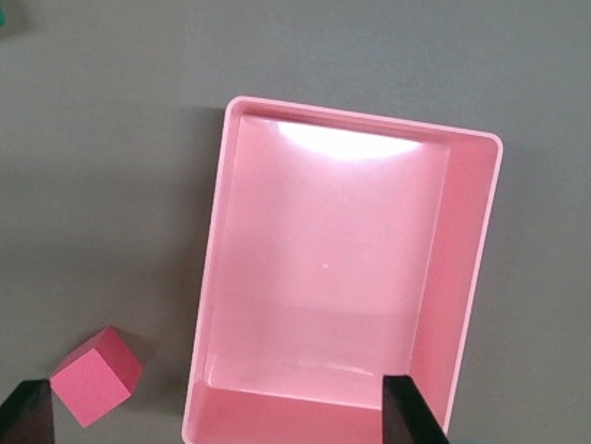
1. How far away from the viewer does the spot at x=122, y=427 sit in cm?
The camera is 61.6 cm from the spot at x=122, y=427.
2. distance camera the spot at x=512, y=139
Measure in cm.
Somewhere near 58.9 cm.
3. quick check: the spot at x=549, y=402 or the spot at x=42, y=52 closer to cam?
The spot at x=42, y=52 sits closer.
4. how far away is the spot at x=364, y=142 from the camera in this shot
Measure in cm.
57.6 cm from the camera.
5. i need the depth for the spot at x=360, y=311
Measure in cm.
Depth: 60.9 cm.
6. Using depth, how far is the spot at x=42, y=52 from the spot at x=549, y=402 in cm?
Best guess: 65.7 cm.
